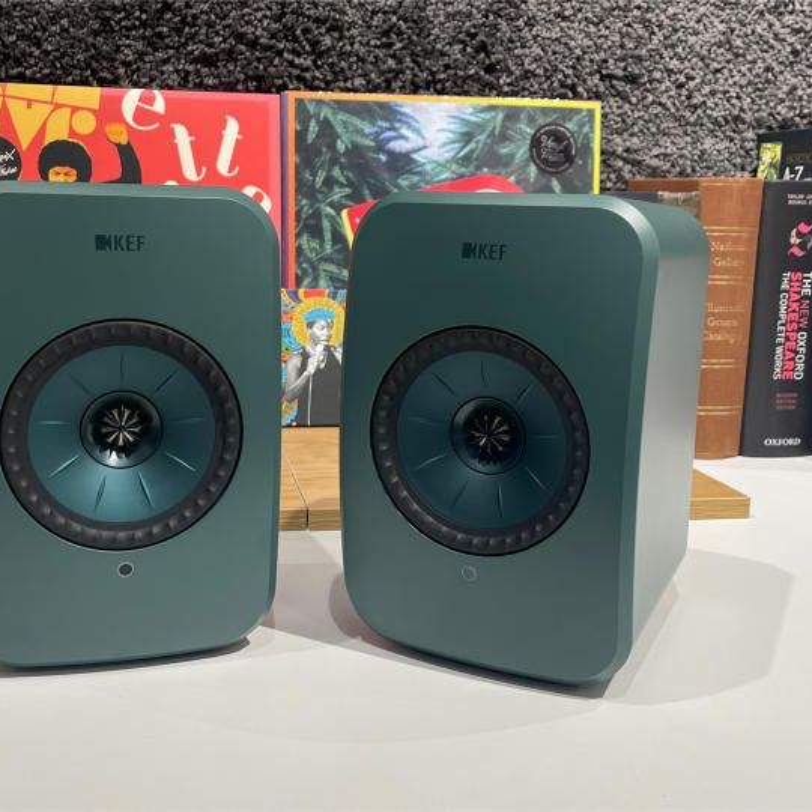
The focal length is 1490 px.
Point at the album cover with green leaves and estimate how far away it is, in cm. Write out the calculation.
Pixel: (417, 158)
Endpoints: (284, 194), (597, 122)
Size in pixels = √((597 - 284)² + (194 - 122)²) = 321 px
Physical size ≈ 28.1 cm
Depth = focal length × physical size / size in pixels = 1490 × 28.1 / 321 = 130.4 cm
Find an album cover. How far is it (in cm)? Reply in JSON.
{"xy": [99, 143], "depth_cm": 126.2}
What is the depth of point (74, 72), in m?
1.292
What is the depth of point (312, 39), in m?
1.317
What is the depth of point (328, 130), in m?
1.290
